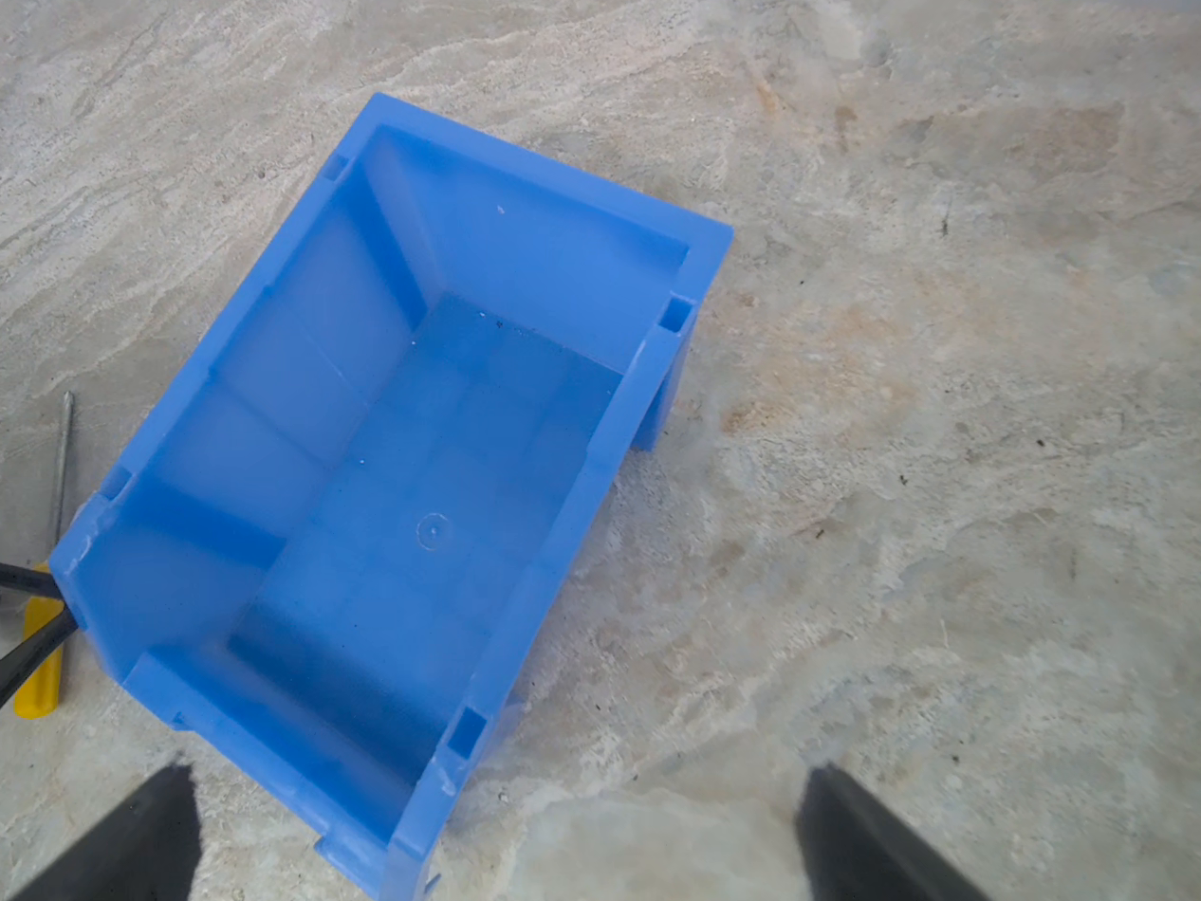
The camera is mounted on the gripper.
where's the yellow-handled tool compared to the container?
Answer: it's lying on the floor next to the left side of the blue bin.
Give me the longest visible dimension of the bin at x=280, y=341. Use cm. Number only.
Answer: 23.5
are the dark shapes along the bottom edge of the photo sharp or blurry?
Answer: they're blurry and out of focus.
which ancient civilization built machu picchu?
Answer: the inca built machu picchu in the 15th century.
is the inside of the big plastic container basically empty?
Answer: yes, just a few specks
